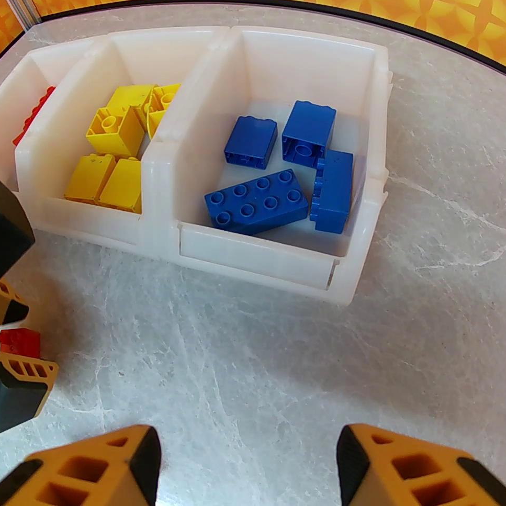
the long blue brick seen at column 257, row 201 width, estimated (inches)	1.4
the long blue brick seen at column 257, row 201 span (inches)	2.5
